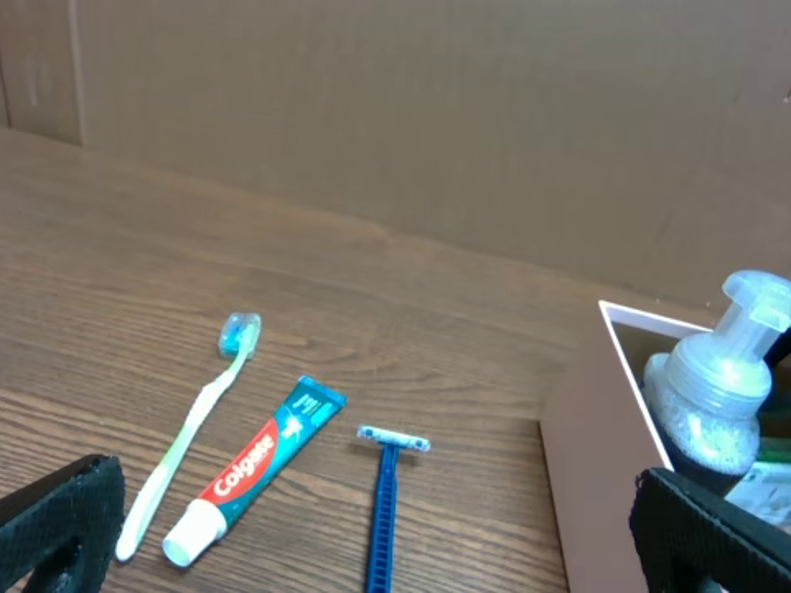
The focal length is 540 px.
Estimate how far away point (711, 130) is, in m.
0.518
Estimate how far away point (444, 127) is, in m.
0.556
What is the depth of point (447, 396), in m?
0.385
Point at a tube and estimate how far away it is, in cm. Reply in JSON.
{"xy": [313, 402], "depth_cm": 33.8}
